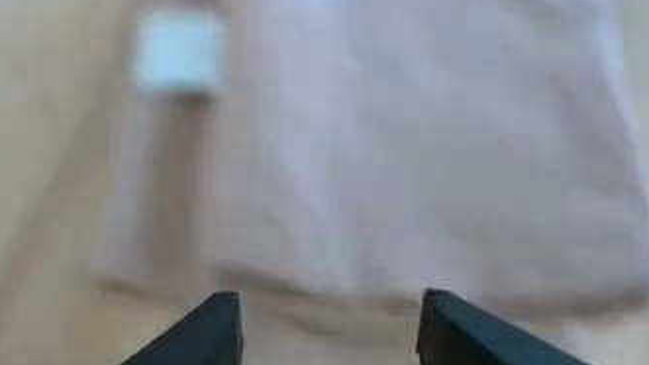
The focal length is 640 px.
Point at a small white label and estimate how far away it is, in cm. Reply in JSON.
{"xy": [181, 53], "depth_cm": 18.5}
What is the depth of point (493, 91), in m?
0.189
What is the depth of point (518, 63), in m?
0.193
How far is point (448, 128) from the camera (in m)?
0.184
